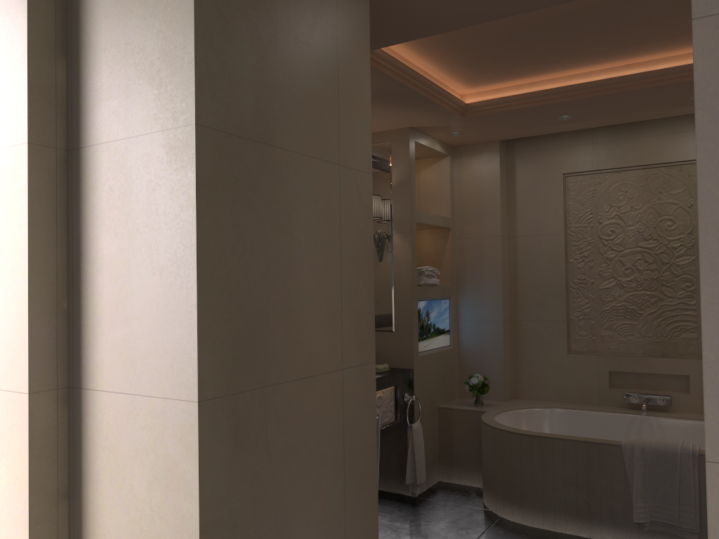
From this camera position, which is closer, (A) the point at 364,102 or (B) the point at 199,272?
(B) the point at 199,272

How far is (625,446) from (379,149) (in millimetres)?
2423

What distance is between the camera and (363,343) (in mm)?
2027

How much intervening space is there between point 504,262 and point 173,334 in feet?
11.8

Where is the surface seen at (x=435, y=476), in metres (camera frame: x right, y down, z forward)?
(0.54, 1.47, 4.44)

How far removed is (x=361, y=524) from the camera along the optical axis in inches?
78.2

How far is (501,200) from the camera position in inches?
185

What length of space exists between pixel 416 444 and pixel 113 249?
2.87 metres

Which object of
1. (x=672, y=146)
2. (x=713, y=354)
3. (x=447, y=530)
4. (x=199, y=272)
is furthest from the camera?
(x=672, y=146)

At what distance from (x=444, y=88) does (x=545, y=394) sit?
2365mm

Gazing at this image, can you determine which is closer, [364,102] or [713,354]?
[713,354]

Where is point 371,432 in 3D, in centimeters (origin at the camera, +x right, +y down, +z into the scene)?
(4, 54, 205)

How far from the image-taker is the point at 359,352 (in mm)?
2003

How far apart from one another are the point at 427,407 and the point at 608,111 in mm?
2289

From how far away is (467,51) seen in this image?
328cm

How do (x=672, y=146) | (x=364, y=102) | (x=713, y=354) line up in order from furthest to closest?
(x=672, y=146), (x=364, y=102), (x=713, y=354)

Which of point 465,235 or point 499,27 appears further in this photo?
point 465,235

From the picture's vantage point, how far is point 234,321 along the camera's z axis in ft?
4.98

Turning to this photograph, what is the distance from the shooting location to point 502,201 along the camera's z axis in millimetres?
4709

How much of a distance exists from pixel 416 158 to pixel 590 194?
132cm

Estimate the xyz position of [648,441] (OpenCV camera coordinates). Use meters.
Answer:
(1.53, 0.91, 3.29)

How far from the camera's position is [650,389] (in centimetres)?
430

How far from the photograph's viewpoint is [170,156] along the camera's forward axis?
146 cm
